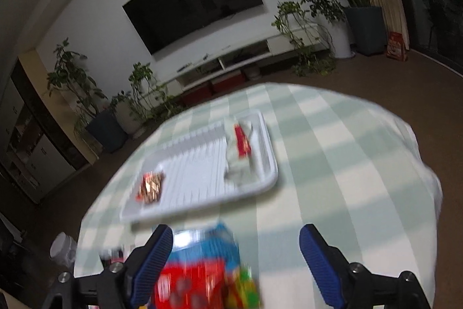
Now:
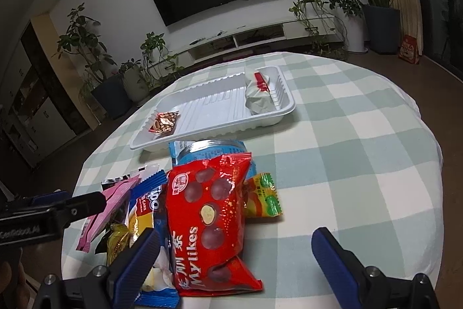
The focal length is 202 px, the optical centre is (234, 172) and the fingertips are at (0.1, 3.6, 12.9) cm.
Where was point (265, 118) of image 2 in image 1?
[245, 193]
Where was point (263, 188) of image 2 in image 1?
[243, 283]
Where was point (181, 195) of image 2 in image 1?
[167, 303]
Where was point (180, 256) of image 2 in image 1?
out of view
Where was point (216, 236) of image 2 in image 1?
out of view
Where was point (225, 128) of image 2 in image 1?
[207, 204]
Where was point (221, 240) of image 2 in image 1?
out of view
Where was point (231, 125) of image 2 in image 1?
[212, 201]
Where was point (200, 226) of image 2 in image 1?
out of view
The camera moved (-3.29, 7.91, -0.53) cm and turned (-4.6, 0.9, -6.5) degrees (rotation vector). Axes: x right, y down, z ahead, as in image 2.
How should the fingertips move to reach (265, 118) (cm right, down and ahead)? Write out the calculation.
Match in image 1: (245, 193)
Lens distortion: small
With the camera's turn undone = (245, 193) rotated by (4.6, -0.9, 6.5) degrees = (240, 178)
Shift in y = 178 - 118 = 60 px
Pixels from centre = 178 - 172 = 6 px
Depth = (focal length * move down - pixels from centre * move ahead) / shift = (202 * 7.91 - 6 * (-0.53)) / 60 = (1597.82 - (-3.18)) / 60 = 1601 / 60 = 26.7 cm
Right of the camera: about 4.2 cm
Down from the camera: about -7.4 cm
From the fingertips = (right, down, depth) - fingertips = (4.2, -7.4, 26.7) - (0.1, 3.6, 12.9) = (4.1, -11.0, 13.8) cm
Between the fingers? no
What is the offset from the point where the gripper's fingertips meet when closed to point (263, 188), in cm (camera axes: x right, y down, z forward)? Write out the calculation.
Match in image 1: (243, 283)
Lens distortion: too large to triangulate
Depth: about 18.2 cm
Right of the camera = (x - centre x) * depth / focal length = (263 - 234) * 18.2 / 202 = 2.6 cm
Down from the camera = (y - centre y) * depth / focal length = (188 - 172) * 18.2 / 202 = 1.4 cm
From the fingertips = (right, down, depth) - fingertips = (2.6, 1.4, 18.2) - (0.1, 3.6, 12.9) = (2.5, -2.2, 5.3) cm
Between the fingers? no
